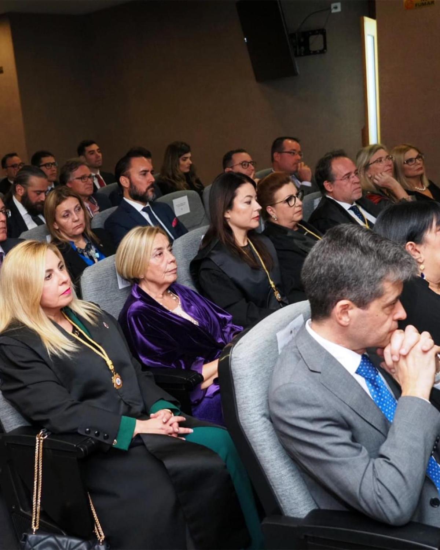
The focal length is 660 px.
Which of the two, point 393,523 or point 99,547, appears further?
point 99,547

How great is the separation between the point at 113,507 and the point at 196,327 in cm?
92

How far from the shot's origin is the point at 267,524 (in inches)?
56.1

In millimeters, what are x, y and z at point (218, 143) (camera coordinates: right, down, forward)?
(-22, -1721, 8594)

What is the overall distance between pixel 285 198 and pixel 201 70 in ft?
17.7

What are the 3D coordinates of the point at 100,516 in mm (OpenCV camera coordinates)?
(-352, 714, 1938)

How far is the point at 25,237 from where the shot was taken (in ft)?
12.1

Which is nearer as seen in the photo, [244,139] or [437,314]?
[437,314]

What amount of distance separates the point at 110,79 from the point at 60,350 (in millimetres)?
7950

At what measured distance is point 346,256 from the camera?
1487 mm

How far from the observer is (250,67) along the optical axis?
8.09 metres

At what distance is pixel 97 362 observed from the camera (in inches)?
86.3

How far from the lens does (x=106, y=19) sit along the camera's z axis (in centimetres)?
916

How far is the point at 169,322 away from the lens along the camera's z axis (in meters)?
2.66

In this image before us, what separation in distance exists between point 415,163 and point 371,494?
4111 mm

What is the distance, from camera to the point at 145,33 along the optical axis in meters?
8.87

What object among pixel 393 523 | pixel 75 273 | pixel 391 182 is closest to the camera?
pixel 393 523

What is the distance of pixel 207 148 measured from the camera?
28.5 ft

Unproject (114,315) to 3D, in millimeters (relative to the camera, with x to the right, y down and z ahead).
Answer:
(-446, 173, 2770)

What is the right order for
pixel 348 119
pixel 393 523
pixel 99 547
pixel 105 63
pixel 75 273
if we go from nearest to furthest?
pixel 393 523
pixel 99 547
pixel 75 273
pixel 348 119
pixel 105 63

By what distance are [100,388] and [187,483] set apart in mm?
466

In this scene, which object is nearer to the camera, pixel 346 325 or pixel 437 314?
pixel 346 325

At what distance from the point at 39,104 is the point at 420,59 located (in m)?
5.31
